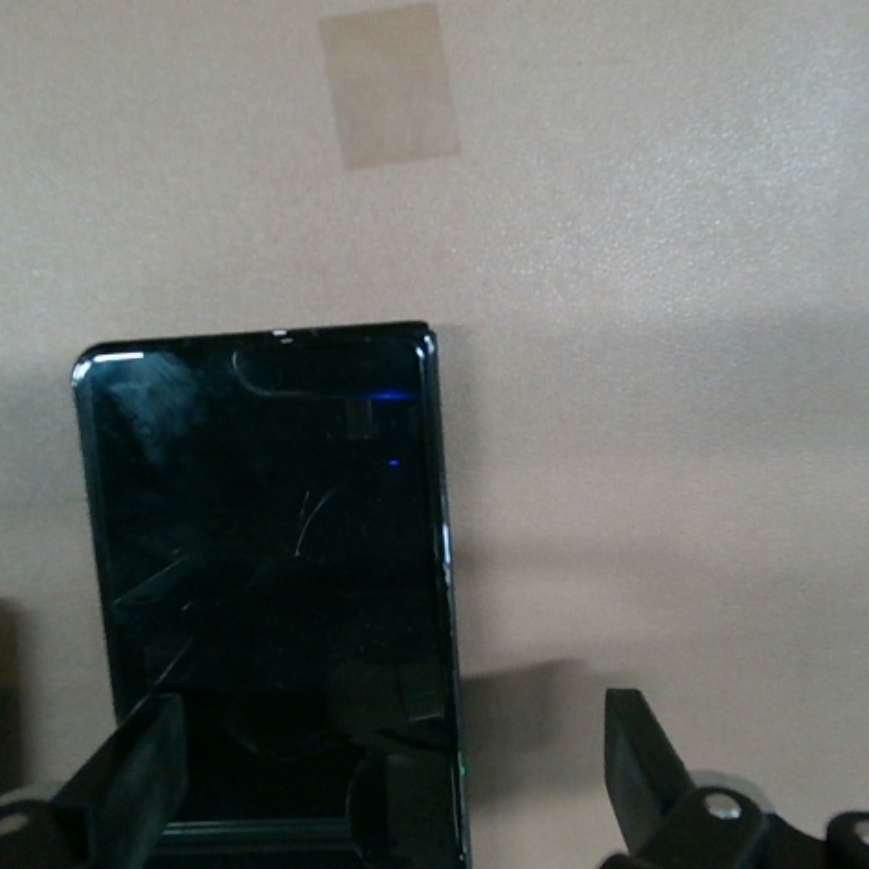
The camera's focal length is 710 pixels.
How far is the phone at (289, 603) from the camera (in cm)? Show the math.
Actual span ≈ 6.9 cm
Edge pixels: (103, 616), (451, 593)
Apparent span = √((451 - 103)² + (616 - 593)²) = 349 px
Distance from the camera = focal length · actual span / apparent span = 710 · 6.9 / 349 = 14.0 cm
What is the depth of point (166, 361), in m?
0.13
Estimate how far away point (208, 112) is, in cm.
13.9
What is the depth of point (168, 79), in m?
0.14
